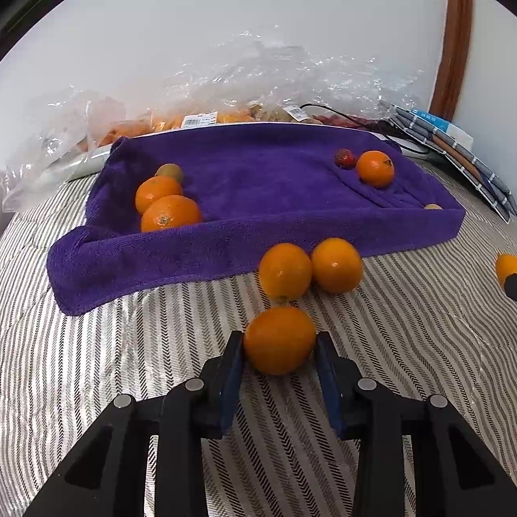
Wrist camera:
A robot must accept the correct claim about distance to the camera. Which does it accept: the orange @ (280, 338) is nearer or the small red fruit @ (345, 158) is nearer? The orange is nearer.
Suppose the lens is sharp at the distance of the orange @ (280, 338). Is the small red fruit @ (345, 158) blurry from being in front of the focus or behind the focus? Behind the focus.
